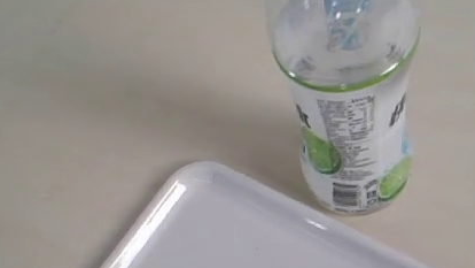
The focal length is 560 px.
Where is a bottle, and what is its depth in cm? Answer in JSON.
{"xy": [342, 13], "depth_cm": 24.0}
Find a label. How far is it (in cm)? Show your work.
Location: (357, 151)
Endpoints: (303, 149), (407, 134)
Span in pixels = sqrt((407 - 303)^2 + (149 - 134)^2) = 105 px
Actual span: about 6.1 cm
Depth = focal length * actual span / span in pixels = 560 * 6.1 / 105 = 32.5 cm
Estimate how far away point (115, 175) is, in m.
0.449
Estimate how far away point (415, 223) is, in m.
0.373
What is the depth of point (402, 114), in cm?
31.1
